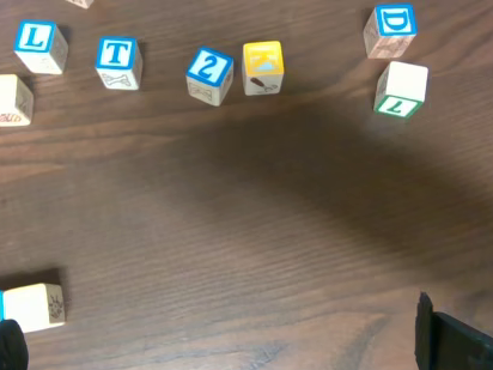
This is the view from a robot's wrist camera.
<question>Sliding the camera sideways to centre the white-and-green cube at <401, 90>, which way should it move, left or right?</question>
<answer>Right</answer>
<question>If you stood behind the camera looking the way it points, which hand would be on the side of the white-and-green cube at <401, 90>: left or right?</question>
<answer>Right</answer>
